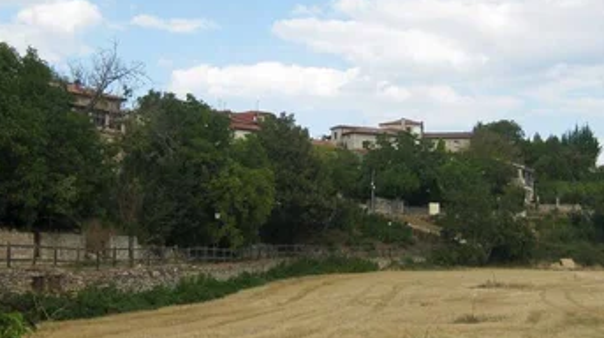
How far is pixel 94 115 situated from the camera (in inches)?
2159

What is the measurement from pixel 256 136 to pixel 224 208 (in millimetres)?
14589

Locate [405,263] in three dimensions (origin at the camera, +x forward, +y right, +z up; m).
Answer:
(74.15, 8.98, -8.14)

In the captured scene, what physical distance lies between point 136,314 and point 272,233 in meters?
35.7

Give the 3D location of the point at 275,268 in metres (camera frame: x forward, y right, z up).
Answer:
(57.13, -1.71, -6.55)

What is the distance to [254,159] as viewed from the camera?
196 ft

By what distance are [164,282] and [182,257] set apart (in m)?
5.63

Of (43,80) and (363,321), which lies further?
(43,80)

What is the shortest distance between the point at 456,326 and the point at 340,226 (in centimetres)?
4721

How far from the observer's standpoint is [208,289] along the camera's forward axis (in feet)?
139

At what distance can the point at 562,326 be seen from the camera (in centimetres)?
2832

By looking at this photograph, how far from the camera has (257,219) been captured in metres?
55.1

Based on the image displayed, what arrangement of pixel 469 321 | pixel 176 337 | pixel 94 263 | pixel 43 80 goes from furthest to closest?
pixel 43 80
pixel 94 263
pixel 469 321
pixel 176 337

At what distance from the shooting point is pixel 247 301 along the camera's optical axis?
132 ft

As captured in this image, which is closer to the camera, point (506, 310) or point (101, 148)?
point (506, 310)

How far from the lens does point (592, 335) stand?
2539 centimetres

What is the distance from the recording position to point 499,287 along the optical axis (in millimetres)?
49839

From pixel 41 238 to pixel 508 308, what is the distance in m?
22.3

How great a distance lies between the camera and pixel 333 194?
238 ft

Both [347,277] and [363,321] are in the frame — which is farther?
[347,277]

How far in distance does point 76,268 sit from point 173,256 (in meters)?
11.8

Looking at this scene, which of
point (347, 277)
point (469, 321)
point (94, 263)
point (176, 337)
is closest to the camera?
point (176, 337)

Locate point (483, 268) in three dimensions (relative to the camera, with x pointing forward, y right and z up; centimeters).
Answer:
(7596, 1614, -886)
